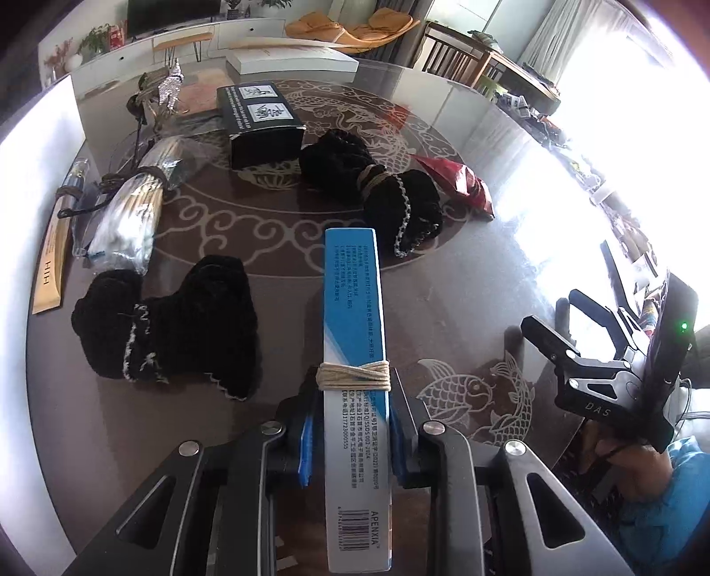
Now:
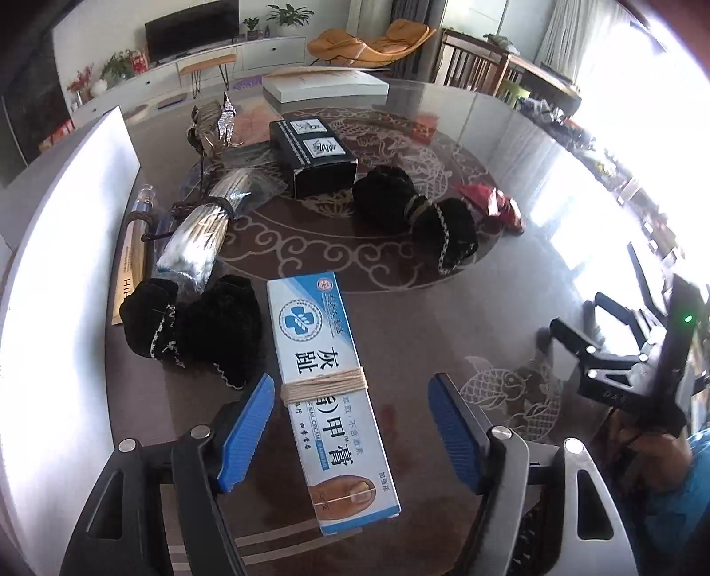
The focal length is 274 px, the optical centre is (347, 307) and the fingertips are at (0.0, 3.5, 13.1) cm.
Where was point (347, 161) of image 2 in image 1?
[293, 127]
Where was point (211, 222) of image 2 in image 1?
[146, 192]
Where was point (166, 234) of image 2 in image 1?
[89, 209]
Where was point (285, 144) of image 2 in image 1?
[228, 109]
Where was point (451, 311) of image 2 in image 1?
[406, 303]
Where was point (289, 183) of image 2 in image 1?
[228, 151]
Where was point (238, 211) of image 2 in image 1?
[172, 181]
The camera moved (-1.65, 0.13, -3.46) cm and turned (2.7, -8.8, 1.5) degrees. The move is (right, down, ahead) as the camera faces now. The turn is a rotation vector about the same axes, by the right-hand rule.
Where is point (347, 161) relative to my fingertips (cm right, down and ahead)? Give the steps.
Same point in image 1: (293, 127)
Lens distortion: too large to triangulate
Depth ≈ 21.4 cm
Right of the camera ≈ 0.0 cm
Down from the camera ≈ -12.7 cm
Offset = (right, down, depth) - fingertips = (0.0, -12.7, 21.4) - (0.0, 3.5, 13.1) = (0.0, -16.2, 8.3) cm
If I closed now, would that point be between the fingertips? no
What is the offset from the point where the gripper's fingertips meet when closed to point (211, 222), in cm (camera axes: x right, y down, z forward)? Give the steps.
Same point in image 1: (146, 192)
Lens distortion: too large to triangulate
Depth ≈ 17.7 cm
Right of the camera ≈ -10.0 cm
Down from the camera ≈ -6.3 cm
Offset = (right, down, depth) - fingertips = (-10.0, -6.3, 17.7) - (0.0, 3.5, 13.1) = (-10.0, -9.8, 4.6) cm
If I closed now, would that point be between the fingertips? no
